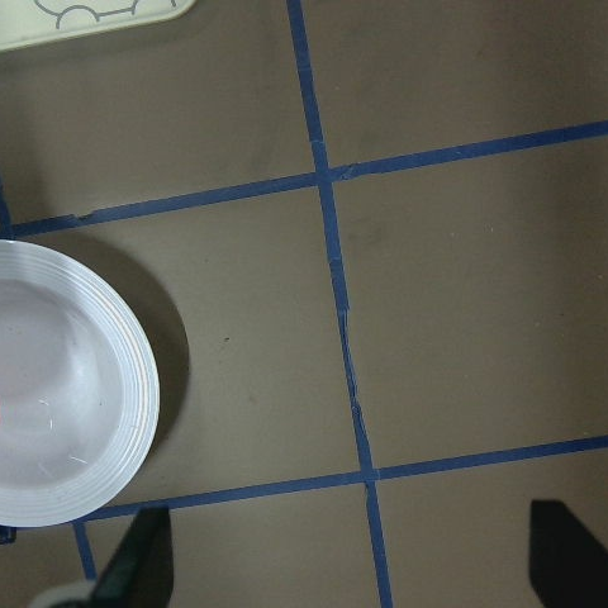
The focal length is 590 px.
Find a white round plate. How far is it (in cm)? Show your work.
Location: (14, 310)
Endpoints: (5, 241), (50, 524)
Size in pixels = sqrt((50 - 5)^2 + (524 - 241)^2) = 287 px
True size: about 22.1 cm
Distance from the camera = focal length * true size / size in pixels = 590 * 22.1 / 287 = 45.4 cm
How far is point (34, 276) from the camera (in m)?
0.425
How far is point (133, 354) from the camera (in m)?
0.434
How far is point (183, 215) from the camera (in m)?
0.444
